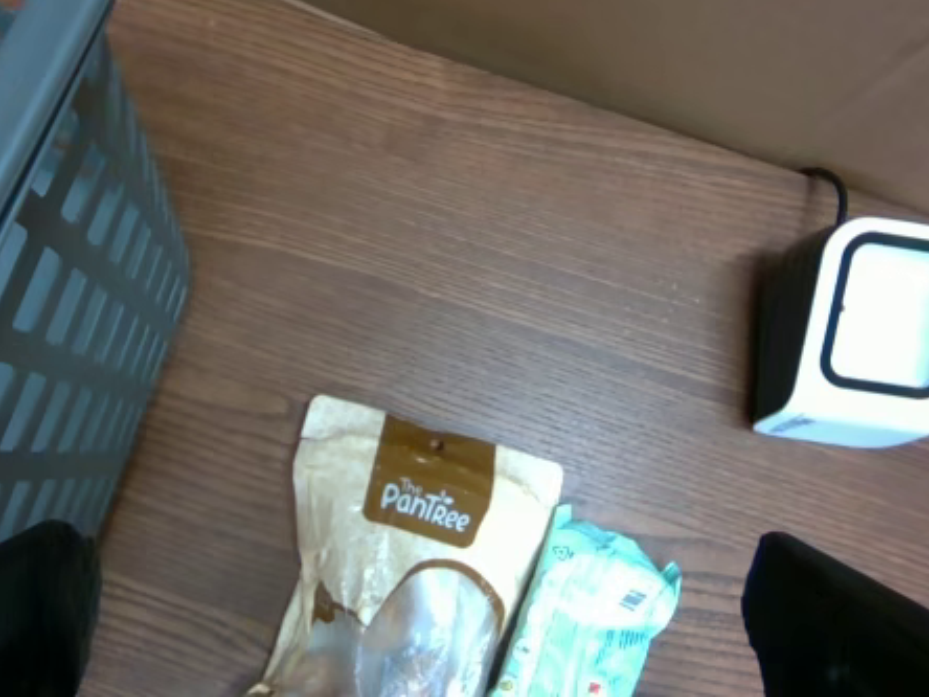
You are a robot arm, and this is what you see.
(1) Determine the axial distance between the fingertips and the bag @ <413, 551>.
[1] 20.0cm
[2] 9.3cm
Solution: 1
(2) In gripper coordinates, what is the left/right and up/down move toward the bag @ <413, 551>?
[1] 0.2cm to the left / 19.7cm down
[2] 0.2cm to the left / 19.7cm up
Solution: 1
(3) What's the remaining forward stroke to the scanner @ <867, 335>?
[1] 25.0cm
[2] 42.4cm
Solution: 1
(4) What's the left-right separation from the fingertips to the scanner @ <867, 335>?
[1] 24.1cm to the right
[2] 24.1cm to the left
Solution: 1
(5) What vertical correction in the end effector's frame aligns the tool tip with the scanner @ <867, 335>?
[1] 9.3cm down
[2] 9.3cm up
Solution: 1
